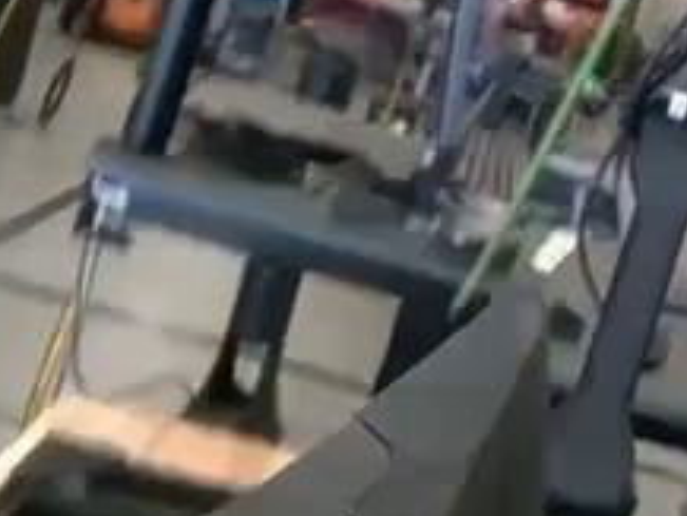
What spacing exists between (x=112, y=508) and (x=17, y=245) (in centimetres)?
273.8

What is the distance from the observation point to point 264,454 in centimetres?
90.7

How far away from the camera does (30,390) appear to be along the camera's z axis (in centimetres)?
262.6

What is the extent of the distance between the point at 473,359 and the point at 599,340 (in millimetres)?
658

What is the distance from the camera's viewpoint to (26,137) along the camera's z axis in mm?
4390

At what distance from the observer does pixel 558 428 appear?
2.414 ft

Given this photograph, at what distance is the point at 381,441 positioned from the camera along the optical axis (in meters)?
0.074

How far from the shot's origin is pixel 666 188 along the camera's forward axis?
2.278 ft

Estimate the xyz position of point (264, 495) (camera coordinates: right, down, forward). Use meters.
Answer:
(-0.004, 0.015, 0.069)

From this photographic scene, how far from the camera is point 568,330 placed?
1.185 m

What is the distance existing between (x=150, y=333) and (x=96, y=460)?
2.195 metres

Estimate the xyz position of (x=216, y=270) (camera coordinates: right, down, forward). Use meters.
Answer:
(-0.384, 0.033, 3.509)

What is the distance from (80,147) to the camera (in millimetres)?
4487

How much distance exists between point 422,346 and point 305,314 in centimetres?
229.4

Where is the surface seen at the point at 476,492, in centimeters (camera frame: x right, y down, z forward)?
(0.9, 1.5, 6.9)

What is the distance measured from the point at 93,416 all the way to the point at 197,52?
0.433 metres

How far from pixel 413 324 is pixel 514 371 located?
1022mm

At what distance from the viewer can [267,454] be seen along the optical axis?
0.907 m
